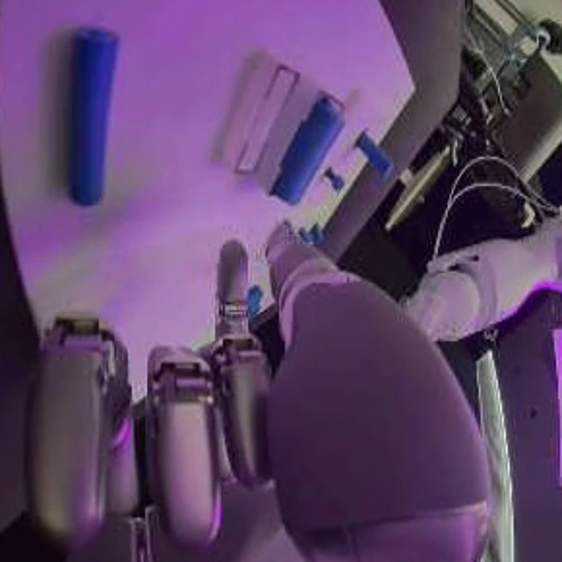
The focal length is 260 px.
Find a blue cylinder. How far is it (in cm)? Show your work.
Location: (322, 126)
Endpoints: (279, 198), (335, 102)
Span in the image = sqrt((335 - 279)^2 + (198 - 102)^2) = 111 px
Physical span ≈ 6.2 cm
Depth = focal length * physical span / span in the image = 260 * 6.2 / 111 = 14.5 cm
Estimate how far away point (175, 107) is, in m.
0.093
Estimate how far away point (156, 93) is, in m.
0.082
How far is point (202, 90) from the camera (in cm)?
9.6
